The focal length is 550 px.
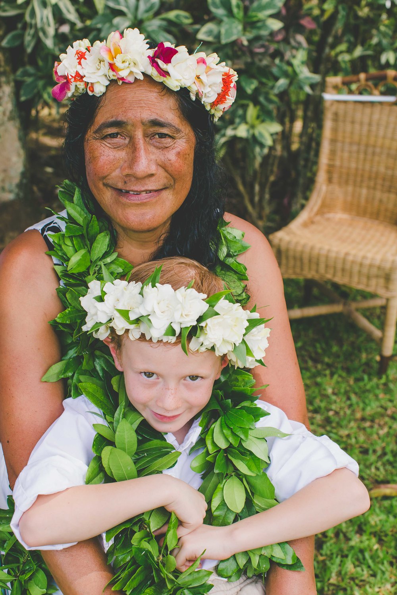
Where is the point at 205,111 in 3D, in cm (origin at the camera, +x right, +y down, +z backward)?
(2, -69, -203)

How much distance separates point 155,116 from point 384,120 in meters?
2.81

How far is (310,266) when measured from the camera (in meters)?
3.67

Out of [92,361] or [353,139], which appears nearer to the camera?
[92,361]

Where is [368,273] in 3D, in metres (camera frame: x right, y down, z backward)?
(1.08, -0.15, -3.47)

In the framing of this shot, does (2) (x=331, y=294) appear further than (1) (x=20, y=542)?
Yes

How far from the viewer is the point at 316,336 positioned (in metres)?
4.30

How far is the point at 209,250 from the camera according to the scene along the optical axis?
219cm

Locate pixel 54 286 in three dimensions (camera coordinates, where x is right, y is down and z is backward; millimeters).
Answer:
(-507, -38, -1922)

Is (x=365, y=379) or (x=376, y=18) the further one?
(x=376, y=18)

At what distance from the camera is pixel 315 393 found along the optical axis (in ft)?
12.1

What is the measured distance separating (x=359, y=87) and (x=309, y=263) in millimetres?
1625

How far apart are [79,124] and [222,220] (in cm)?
67

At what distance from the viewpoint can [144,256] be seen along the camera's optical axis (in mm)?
2184

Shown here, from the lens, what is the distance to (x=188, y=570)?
1.56 meters

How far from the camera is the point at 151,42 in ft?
6.66

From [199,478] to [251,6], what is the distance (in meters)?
2.94

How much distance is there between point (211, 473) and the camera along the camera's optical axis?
179 cm

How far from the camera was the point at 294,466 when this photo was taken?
1.77 metres

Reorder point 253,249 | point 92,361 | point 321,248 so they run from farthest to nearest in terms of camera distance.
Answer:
point 321,248 → point 253,249 → point 92,361

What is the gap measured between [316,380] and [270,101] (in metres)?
2.01

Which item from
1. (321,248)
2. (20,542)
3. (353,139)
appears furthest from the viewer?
(353,139)

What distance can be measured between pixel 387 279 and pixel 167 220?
72.1 inches
